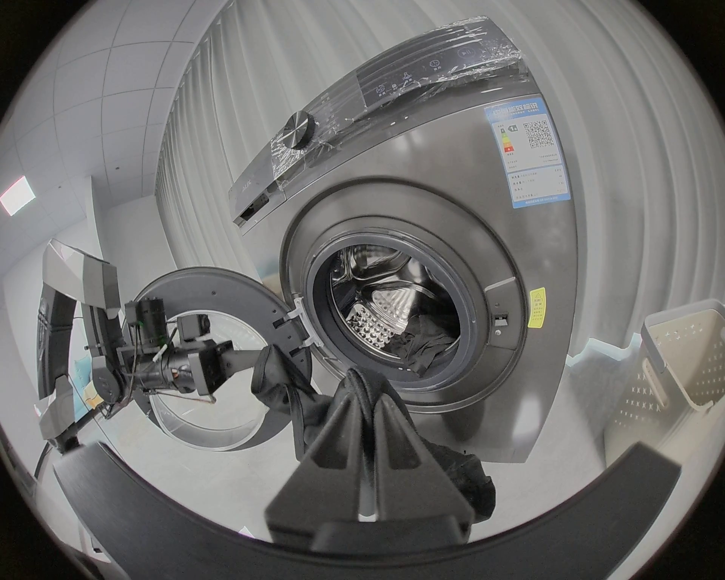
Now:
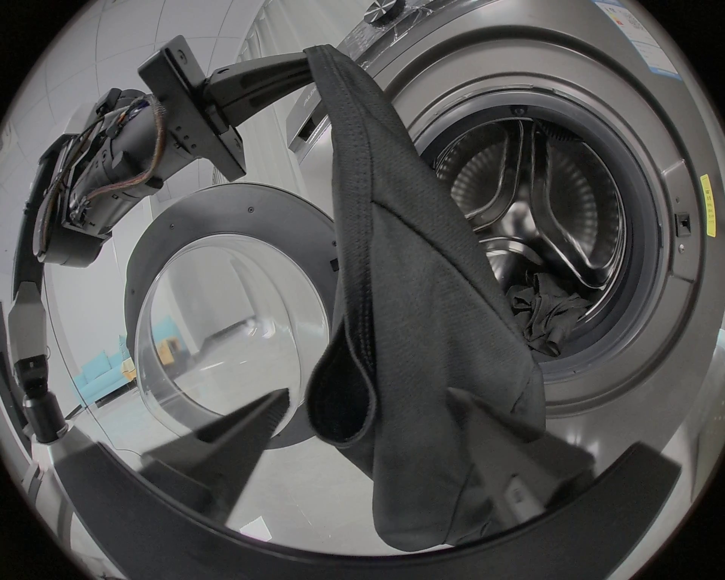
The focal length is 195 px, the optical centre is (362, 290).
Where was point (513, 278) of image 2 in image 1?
[416, 308]
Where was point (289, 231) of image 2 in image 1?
[242, 306]
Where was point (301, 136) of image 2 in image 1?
[243, 216]
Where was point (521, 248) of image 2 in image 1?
[421, 289]
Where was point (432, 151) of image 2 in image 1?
[331, 259]
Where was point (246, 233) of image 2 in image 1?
[212, 309]
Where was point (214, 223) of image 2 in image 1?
[188, 303]
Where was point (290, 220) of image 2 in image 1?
[242, 298]
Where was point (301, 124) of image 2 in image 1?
[242, 209]
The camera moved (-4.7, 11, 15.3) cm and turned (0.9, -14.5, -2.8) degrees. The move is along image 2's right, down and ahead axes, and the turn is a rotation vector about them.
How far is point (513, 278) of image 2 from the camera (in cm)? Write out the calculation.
Match in image 1: (416, 308)
Lens distortion: too large to triangulate
Depth ≈ 40.3 cm
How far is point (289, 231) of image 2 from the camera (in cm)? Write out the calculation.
Match in image 1: (242, 306)
Lens distortion: too large to triangulate
Depth ≈ 25.6 cm
